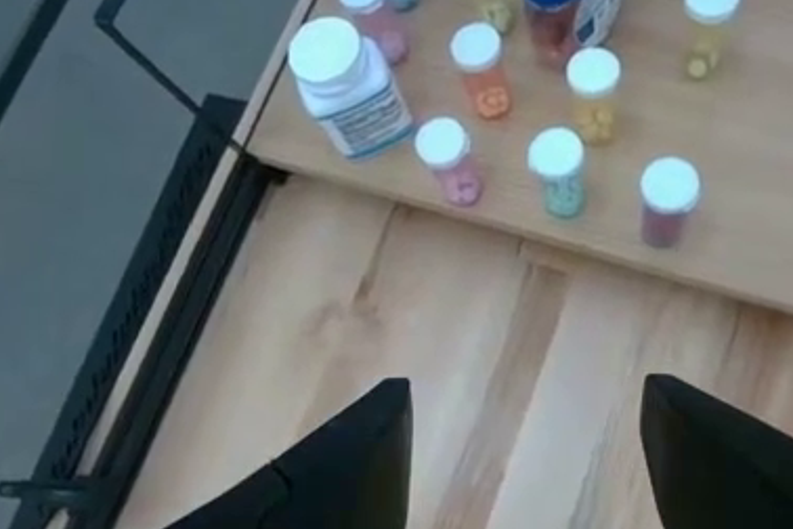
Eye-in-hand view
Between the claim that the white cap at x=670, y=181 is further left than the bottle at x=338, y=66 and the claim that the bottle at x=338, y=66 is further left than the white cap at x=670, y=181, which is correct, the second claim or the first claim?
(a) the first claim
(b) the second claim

(b)

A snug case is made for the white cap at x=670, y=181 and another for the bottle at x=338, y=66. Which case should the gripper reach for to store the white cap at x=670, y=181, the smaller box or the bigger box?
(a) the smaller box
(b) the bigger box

(a)

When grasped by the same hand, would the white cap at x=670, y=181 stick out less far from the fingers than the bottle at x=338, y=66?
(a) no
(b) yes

(b)

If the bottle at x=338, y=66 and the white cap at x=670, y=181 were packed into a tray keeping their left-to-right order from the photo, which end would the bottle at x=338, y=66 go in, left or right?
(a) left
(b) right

(a)

